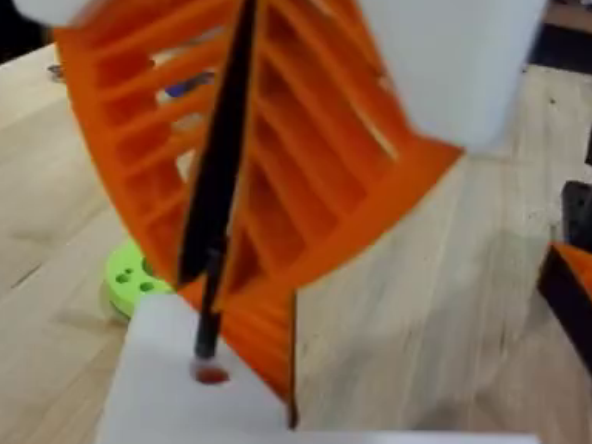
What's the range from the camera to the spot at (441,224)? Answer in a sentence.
It's about 50.7 cm away.
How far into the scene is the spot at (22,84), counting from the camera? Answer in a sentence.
Its depth is about 68.9 cm.
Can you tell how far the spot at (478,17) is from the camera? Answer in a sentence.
I'd estimate 8.9 cm.
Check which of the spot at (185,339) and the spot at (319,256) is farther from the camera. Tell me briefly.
Looks like the spot at (185,339).
